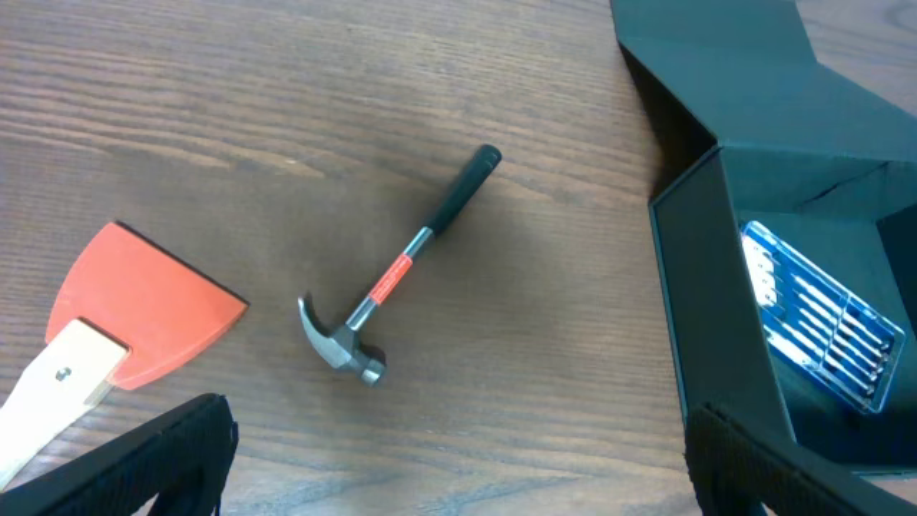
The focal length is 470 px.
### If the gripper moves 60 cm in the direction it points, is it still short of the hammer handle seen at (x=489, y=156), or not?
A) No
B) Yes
A

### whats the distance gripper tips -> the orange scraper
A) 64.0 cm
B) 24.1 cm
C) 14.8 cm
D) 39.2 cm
B

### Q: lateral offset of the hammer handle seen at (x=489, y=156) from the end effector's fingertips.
right 1.9 cm

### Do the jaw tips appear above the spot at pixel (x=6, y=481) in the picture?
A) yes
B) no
A

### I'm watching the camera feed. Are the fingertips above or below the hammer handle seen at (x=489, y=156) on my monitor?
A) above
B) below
B

